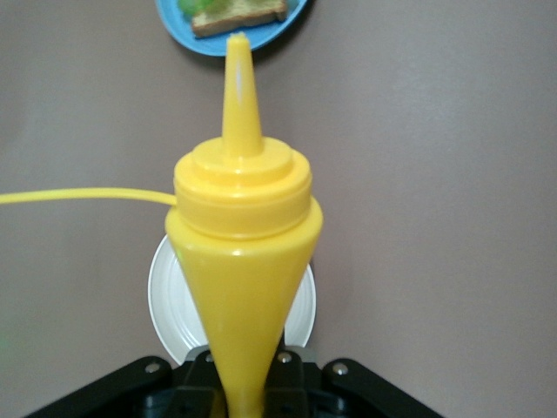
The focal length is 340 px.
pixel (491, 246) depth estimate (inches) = 12
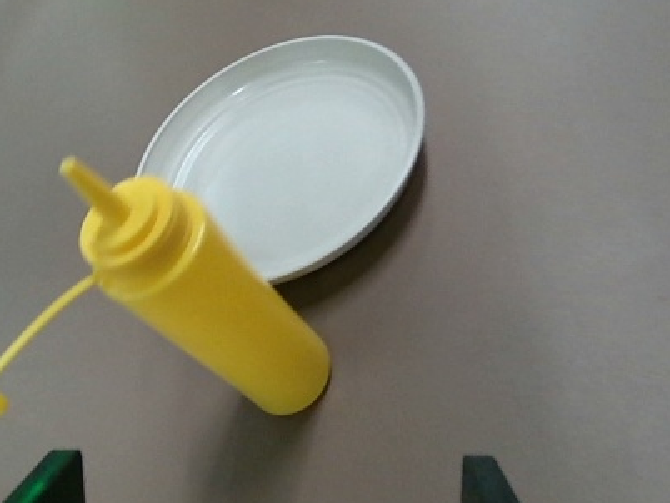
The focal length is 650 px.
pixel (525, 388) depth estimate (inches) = 12
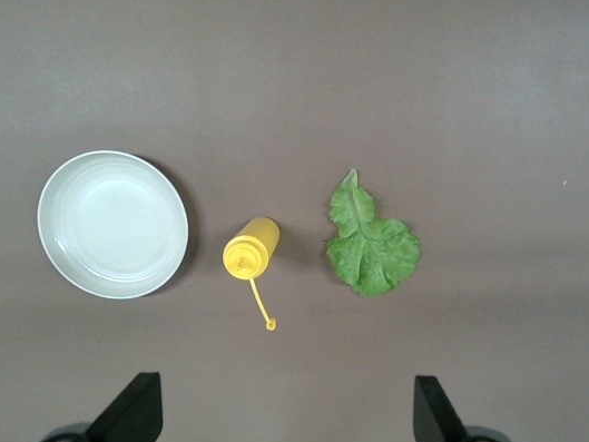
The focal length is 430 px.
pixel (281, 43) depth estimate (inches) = 22
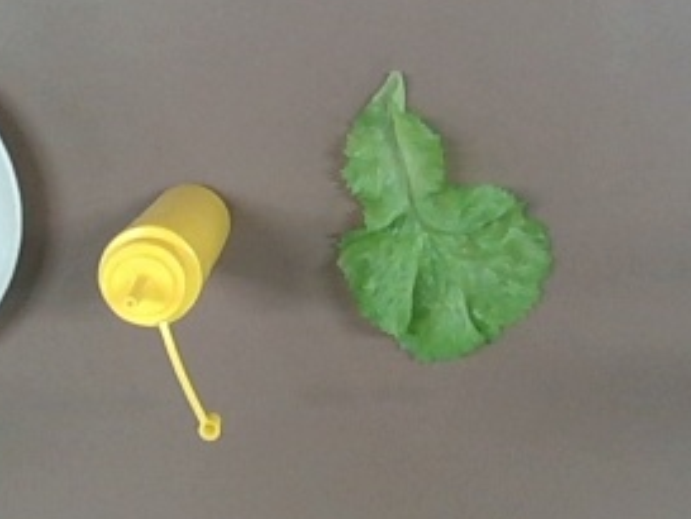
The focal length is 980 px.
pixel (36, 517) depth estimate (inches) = 25
